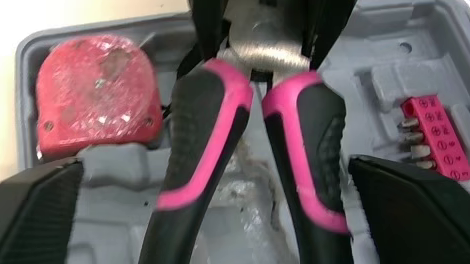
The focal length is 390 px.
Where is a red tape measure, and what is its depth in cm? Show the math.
Pixel: (98, 97)
Endpoints: (36, 102), (156, 83)
Apparent size = sqrt((156 - 36)^2 + (102 - 83)^2) = 121 px
True size: about 5.9 cm
Depth = focal length * true size / apparent size = 390 * 5.9 / 121 = 19.0 cm
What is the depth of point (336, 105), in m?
0.103
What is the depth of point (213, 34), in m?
0.113
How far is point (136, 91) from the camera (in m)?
0.194
